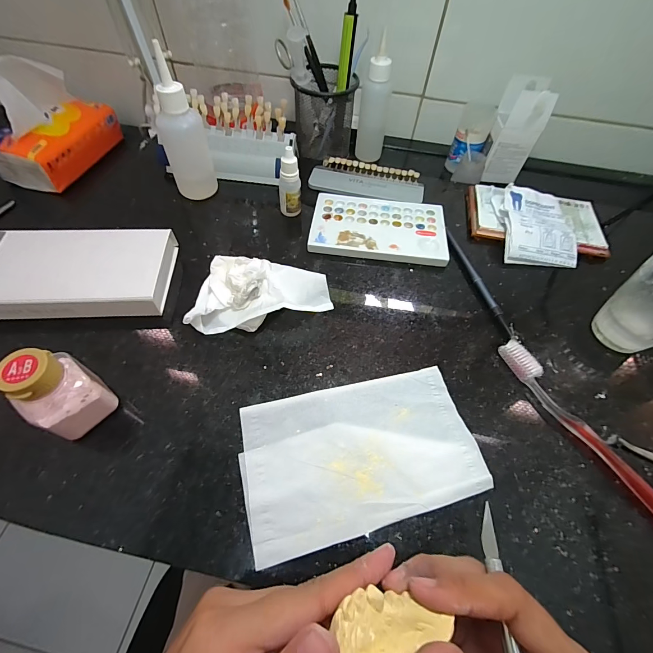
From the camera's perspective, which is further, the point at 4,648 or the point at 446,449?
the point at 4,648

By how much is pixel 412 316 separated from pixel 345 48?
33.3 cm

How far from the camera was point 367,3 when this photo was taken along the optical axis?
1.372 ft

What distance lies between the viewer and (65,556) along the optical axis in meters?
0.99

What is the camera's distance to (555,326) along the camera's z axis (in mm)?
324

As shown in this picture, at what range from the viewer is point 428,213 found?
0.39 metres

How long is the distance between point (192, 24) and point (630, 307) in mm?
554

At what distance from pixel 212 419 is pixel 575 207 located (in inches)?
18.90

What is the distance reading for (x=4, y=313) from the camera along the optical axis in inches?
11.26

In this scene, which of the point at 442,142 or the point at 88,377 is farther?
the point at 442,142

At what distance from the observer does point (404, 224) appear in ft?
1.25

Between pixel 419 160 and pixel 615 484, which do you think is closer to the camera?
pixel 615 484

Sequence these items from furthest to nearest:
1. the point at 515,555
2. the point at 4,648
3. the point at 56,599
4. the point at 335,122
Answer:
the point at 56,599 → the point at 4,648 → the point at 335,122 → the point at 515,555

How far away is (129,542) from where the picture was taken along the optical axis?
0.21 m

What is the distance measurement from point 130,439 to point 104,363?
0.07 m

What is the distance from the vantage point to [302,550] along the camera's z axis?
21.3 centimetres

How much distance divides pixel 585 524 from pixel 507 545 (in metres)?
0.06

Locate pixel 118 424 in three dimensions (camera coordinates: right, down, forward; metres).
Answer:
(-0.161, 0.076, 0.252)

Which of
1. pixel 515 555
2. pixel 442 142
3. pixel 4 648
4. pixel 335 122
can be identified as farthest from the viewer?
pixel 4 648

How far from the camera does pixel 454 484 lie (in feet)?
0.77

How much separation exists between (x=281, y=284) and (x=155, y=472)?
6.99 inches

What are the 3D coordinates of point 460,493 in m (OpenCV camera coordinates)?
(0.096, 0.119, 0.233)

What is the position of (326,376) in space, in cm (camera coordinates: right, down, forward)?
(0.0, 4.3, 28.1)
